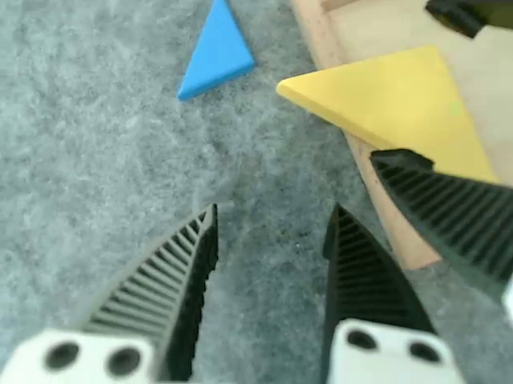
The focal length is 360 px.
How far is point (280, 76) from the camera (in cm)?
15.9
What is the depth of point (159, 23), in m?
0.17
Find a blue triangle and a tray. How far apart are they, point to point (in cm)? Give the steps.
Blue triangle: pixel (215, 52), depth ≈ 15.5 cm
Tray: pixel (329, 56), depth ≈ 14.6 cm
Offset across the image ≈ 4.7 cm
Depth offset = 15.5 − 14.6 = 0.9 cm
Total distance = √(offset across the image² + depth offset²) = √(4.7² + 0.9²) = 4.8 cm
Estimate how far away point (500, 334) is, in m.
0.13
